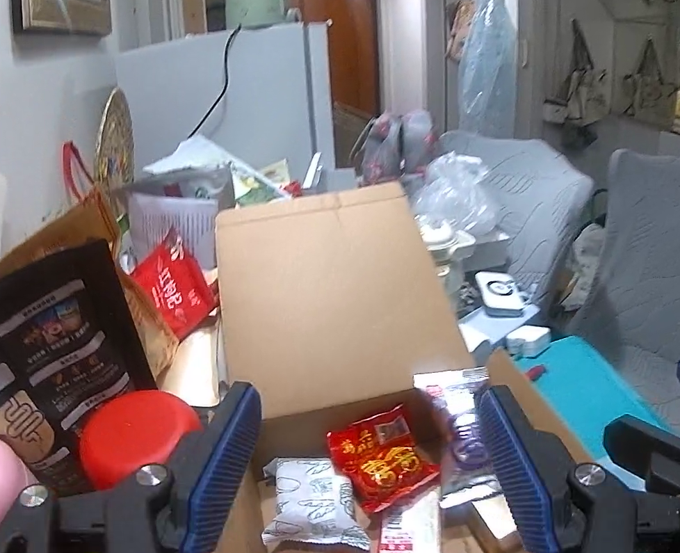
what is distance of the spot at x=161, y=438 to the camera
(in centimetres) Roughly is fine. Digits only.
26
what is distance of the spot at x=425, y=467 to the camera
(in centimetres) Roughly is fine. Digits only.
37
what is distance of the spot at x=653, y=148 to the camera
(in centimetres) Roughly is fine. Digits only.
172
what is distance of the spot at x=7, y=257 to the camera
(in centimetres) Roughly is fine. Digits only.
26
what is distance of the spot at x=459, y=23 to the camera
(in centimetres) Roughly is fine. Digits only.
201
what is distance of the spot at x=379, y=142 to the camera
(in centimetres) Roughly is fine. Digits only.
77
